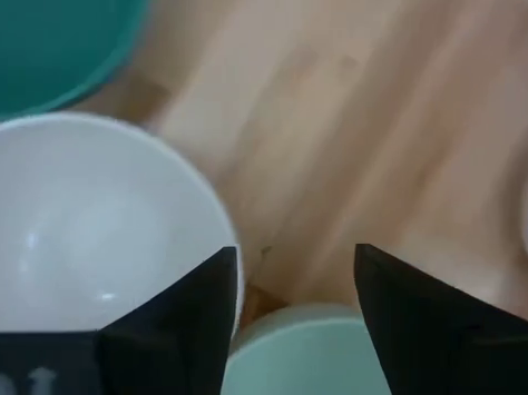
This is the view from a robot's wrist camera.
jaw alignment to the teal bowl at column 10, row 55: left by 14.6 cm; up by 6.2 cm
finger-to-white bowl at column 62, row 216 gap: 15.7 cm
fingertip advance needed to reach the teal bowl at column 10, row 55: 11.1 cm
